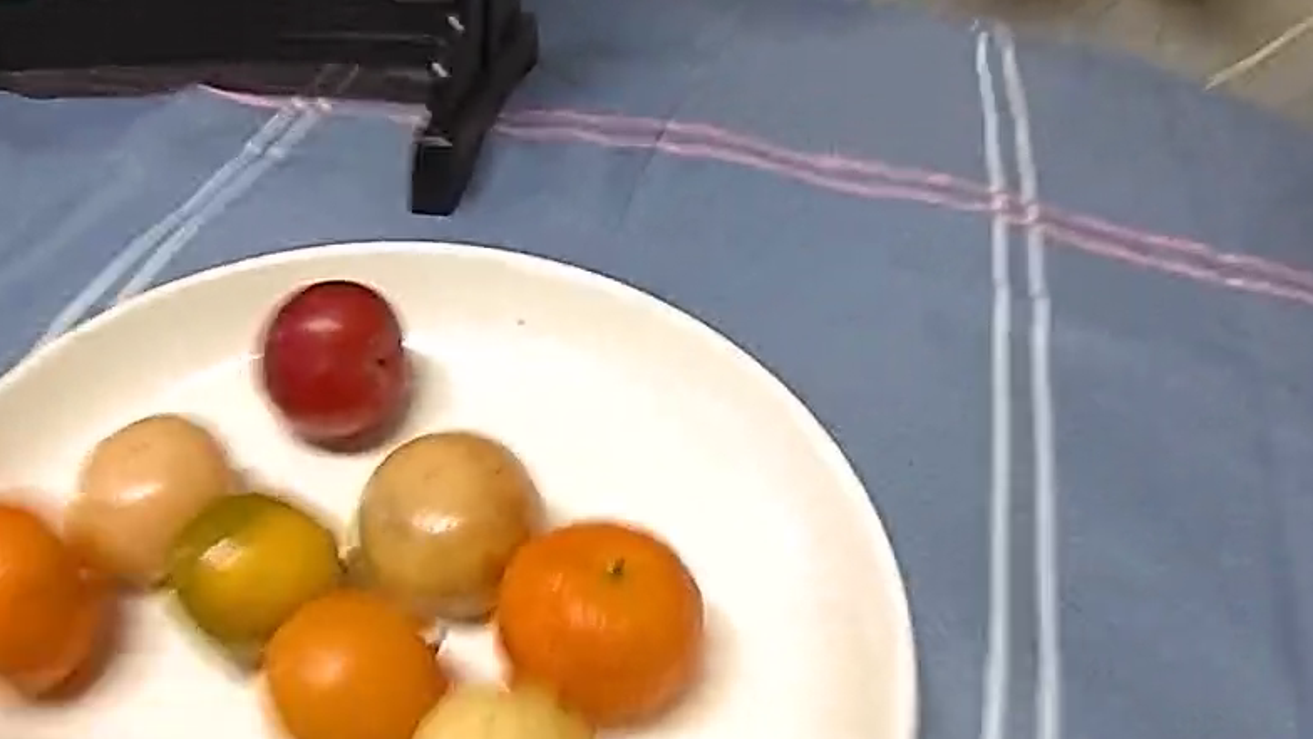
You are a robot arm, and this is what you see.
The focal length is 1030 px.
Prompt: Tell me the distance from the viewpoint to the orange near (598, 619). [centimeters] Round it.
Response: From the viewpoint of this photo, the orange near (598, 619) is 20 cm away.

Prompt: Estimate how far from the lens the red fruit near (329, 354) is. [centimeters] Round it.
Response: The red fruit near (329, 354) appears at a camera distance of 25 cm.

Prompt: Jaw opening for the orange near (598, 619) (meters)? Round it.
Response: The physical width of the orange near (598, 619) comes out to 0.04 m.

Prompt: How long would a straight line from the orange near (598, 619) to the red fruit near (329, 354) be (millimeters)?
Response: Taking depth into account, the orange near (598, 619) and the red fruit near (329, 354) are 107 mm apart.

